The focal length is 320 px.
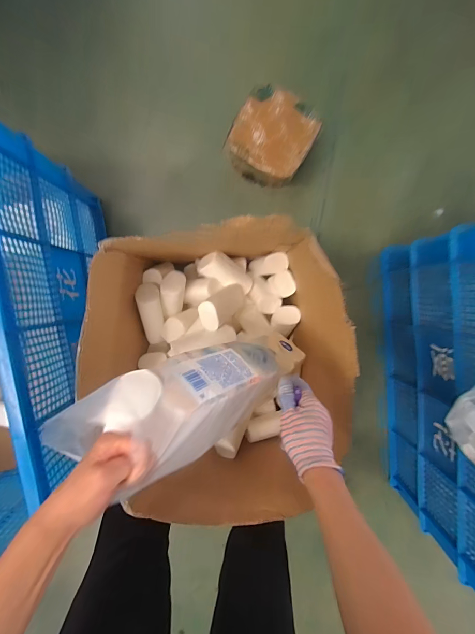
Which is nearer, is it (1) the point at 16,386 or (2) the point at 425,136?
(1) the point at 16,386

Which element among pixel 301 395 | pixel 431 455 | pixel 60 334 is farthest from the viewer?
pixel 431 455

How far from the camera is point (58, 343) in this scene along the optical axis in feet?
2.131

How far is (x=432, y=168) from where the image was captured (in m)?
0.950

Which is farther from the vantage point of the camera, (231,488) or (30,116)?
(30,116)

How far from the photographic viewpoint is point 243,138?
0.800 m

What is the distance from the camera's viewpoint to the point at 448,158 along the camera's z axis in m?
0.943

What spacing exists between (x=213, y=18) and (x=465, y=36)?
2.201 ft

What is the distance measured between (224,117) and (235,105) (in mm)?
43

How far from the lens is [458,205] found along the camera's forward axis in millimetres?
977

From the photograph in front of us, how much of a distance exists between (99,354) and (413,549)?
7.530 feet

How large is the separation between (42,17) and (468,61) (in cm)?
113.3

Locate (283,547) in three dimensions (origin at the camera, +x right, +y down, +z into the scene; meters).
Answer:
(0.086, 0.431, 0.596)

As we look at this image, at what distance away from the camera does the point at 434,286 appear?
769 millimetres

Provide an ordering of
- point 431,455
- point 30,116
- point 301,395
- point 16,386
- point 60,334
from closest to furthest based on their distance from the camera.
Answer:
point 301,395
point 16,386
point 60,334
point 431,455
point 30,116

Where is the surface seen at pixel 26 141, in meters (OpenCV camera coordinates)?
(-0.417, -0.347, 0.629)

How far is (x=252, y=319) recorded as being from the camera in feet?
2.719

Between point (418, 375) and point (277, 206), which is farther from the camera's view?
point (277, 206)

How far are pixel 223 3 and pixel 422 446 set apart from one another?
1231 millimetres

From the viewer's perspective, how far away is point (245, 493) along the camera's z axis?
57.8 centimetres

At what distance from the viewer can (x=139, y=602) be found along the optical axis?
0.486 meters

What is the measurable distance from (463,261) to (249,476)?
23.54 inches

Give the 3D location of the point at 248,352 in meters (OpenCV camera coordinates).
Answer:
(0.019, 0.064, 0.564)
